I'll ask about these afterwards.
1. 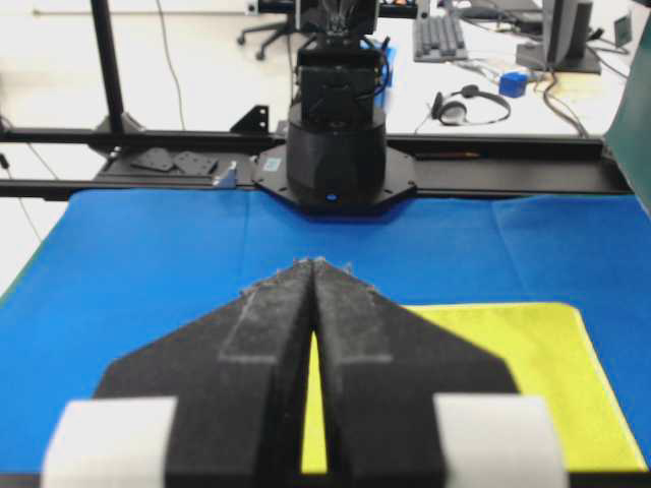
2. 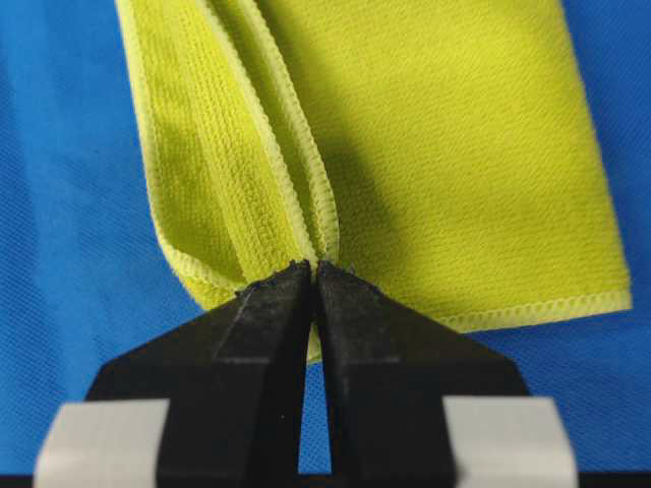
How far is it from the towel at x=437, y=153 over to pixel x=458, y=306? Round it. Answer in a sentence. The vector from the towel at x=437, y=153 to pixel x=458, y=306 has a length of 2 inches.
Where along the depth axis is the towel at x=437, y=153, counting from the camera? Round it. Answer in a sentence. The towel at x=437, y=153 lies at roughly 8 inches from the camera.
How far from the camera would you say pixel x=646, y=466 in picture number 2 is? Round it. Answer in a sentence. The range from the camera to pixel x=646, y=466 in picture number 2 is 8 inches.
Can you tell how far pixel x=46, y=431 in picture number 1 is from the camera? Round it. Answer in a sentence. The image puts pixel x=46, y=431 in picture number 1 at a depth of 3 inches.
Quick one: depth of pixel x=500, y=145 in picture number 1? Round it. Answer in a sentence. From where the picture was taken, pixel x=500, y=145 in picture number 1 is about 34 inches away.
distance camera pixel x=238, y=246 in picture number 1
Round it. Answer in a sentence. Looking through the camera, pixel x=238, y=246 in picture number 1 is about 27 inches away.
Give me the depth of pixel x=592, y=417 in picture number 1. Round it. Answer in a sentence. The range from the camera to pixel x=592, y=417 in picture number 1 is 3 inches.
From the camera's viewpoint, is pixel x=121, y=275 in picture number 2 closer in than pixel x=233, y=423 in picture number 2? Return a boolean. False
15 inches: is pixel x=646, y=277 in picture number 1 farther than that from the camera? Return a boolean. True
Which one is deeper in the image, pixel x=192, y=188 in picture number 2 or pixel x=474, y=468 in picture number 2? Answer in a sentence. Of the two, pixel x=474, y=468 in picture number 2 and pixel x=192, y=188 in picture number 2, the farther is pixel x=192, y=188 in picture number 2.
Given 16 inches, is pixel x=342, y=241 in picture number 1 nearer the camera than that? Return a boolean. False
